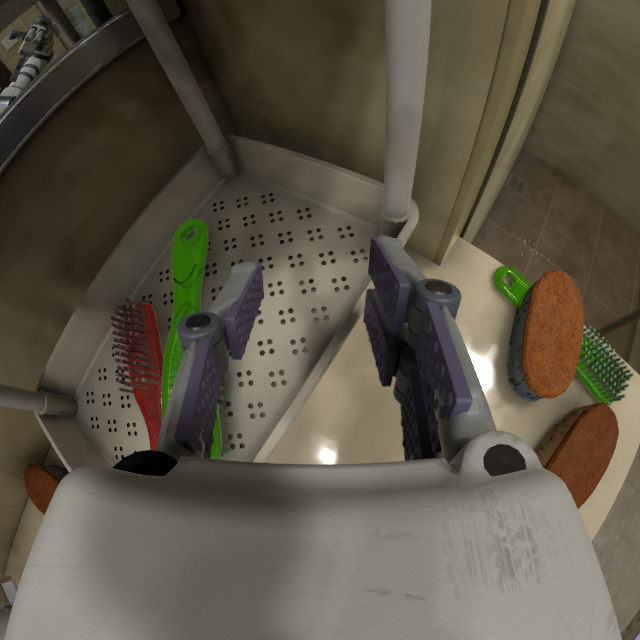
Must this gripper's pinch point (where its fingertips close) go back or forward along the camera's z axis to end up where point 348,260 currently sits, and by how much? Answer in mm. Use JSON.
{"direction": "forward", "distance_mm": 104}

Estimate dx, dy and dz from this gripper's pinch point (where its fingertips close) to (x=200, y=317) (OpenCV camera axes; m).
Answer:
(-0.037, 0.008, -0.033)

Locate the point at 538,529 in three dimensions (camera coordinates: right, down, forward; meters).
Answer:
(0.028, 0.027, 0.027)

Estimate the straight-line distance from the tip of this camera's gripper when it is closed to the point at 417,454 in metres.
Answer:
0.076

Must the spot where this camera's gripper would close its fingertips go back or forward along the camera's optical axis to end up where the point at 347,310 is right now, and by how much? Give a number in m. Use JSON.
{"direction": "forward", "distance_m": 0.092}

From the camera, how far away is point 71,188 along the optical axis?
187 mm

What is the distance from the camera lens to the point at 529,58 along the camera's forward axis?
107 millimetres

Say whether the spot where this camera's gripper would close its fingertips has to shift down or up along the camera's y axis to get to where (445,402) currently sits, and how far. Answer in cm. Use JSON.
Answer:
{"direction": "down", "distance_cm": 2.5}

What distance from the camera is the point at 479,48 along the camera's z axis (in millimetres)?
93

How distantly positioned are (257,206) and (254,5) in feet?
0.564

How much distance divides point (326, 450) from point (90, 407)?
0.221 m

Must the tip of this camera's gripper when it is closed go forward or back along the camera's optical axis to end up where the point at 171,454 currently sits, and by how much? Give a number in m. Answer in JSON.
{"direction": "back", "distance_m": 0.071}

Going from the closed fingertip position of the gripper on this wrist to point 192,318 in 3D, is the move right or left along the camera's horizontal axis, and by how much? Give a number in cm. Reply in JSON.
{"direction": "left", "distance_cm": 3.9}

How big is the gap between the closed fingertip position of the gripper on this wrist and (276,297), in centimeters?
10.8

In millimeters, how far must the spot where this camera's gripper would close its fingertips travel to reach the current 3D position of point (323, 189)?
145

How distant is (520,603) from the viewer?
20 millimetres

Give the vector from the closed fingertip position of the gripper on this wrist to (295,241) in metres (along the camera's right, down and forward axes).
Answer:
(-0.017, -0.054, 0.116)

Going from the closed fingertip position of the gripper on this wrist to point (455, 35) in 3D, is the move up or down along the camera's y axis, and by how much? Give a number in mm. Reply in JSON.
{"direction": "up", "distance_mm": 124}

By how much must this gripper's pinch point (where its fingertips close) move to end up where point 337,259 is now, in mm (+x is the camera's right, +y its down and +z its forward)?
(15, -37, 106)

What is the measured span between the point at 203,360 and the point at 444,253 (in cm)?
24.5
